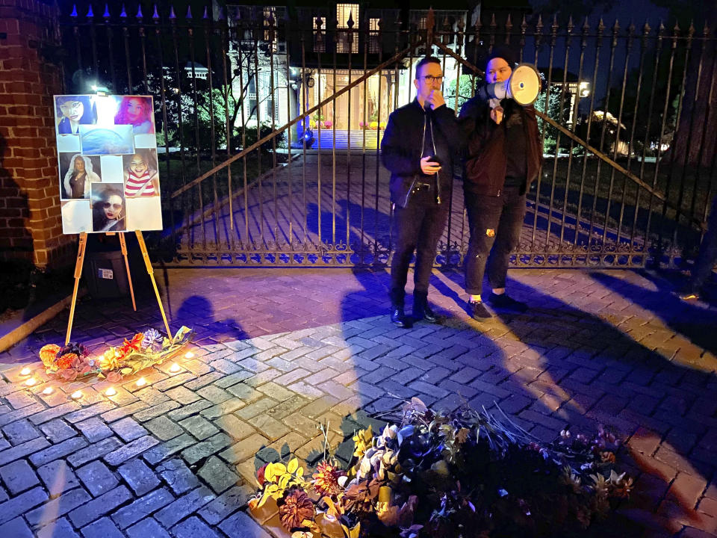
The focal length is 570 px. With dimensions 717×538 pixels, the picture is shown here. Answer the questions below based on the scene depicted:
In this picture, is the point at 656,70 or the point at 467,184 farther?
the point at 656,70

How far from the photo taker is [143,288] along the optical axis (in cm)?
557

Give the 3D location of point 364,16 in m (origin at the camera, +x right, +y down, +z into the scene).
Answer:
(0.32, -14.40, 32.56)

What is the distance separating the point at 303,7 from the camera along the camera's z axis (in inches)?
1312

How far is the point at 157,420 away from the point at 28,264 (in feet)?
9.92

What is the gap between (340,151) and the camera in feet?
78.3

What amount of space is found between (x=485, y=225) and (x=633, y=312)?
66.5 inches

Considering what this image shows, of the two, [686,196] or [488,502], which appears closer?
[488,502]

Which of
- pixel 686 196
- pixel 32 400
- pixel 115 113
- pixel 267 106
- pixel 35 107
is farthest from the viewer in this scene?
pixel 267 106

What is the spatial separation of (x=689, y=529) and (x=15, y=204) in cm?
568

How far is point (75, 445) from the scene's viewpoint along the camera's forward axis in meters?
2.98

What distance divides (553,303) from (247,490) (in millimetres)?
3638

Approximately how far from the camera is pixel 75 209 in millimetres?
4133

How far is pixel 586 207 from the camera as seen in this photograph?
1106 centimetres

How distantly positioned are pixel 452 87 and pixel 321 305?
2488 cm

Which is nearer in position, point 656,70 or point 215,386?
point 215,386

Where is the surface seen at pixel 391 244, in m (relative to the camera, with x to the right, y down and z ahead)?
(0.37, -0.27, 6.38)

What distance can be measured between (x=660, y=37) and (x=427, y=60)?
9.75ft

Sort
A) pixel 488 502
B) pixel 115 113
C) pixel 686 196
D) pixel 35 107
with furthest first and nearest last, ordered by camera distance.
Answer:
pixel 686 196 > pixel 35 107 > pixel 115 113 > pixel 488 502

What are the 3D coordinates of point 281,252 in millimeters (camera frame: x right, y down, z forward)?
(-867, -188, 6410)

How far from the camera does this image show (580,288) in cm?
584

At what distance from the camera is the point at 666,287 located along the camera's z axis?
593 cm

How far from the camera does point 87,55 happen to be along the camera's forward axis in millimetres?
9891
